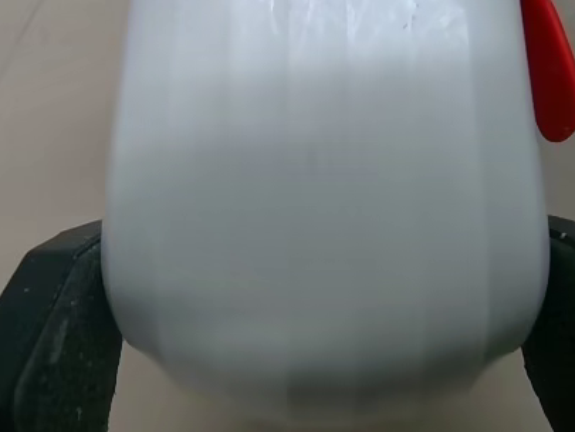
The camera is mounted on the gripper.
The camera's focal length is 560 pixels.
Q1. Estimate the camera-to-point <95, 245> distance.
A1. 0.084 meters

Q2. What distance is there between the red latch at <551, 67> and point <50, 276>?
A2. 0.080 meters

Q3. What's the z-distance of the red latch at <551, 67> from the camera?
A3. 0.087 meters

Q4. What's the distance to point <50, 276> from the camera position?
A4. 0.073 meters

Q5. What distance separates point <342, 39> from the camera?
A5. 0.076 meters

